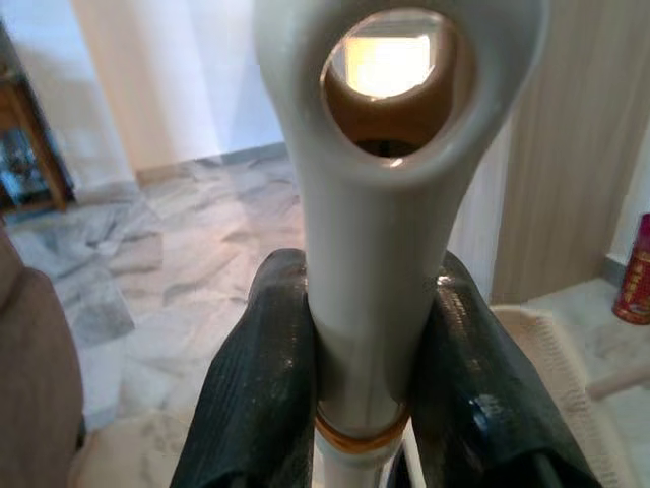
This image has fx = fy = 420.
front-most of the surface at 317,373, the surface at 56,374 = The surface at 317,373.
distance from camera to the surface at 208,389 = 6.2 cm.
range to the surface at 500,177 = 102.1 cm.
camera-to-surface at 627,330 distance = 110.0 cm.
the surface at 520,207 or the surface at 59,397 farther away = The surface at 520,207.
